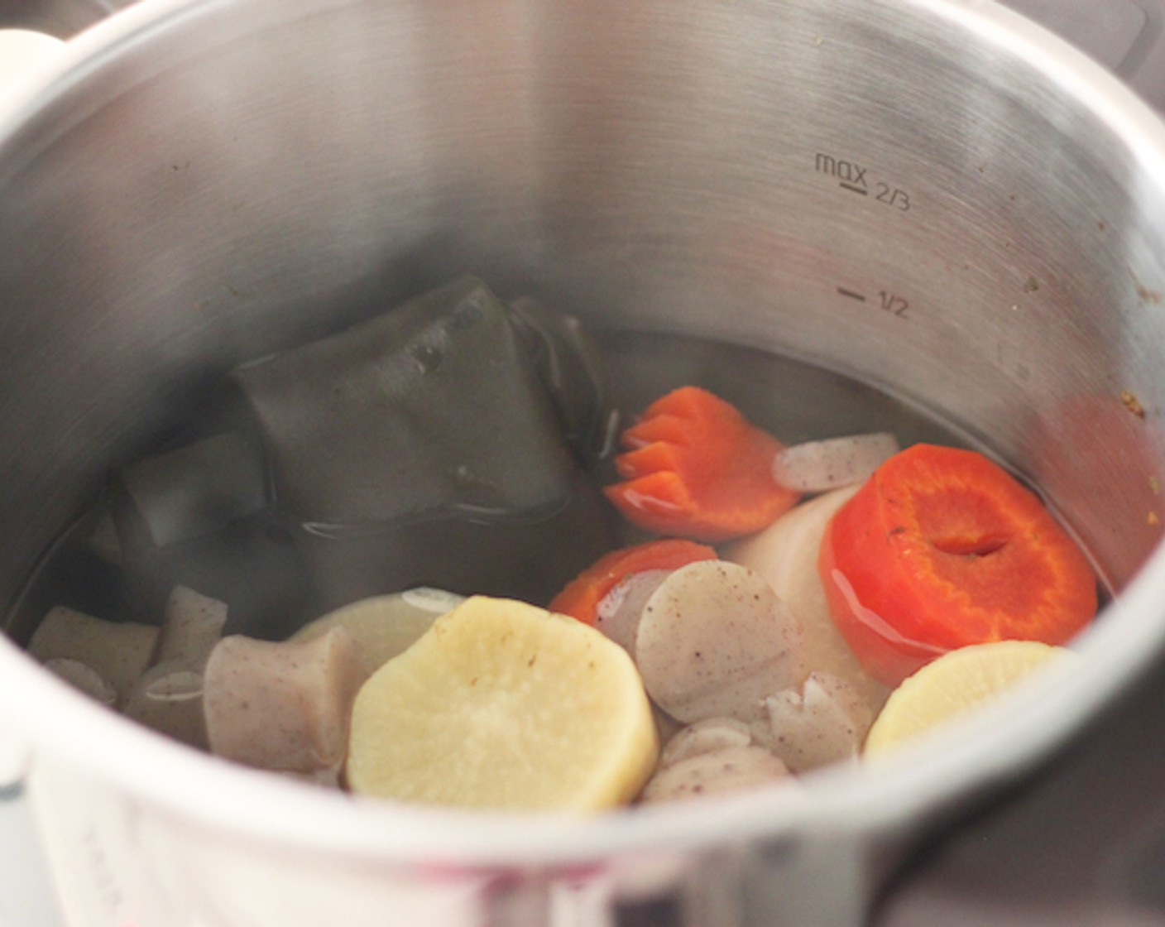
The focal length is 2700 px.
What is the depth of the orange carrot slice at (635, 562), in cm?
53.9
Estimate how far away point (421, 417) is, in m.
0.541
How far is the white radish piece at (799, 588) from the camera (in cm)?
53.2
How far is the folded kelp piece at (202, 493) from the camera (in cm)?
54.5
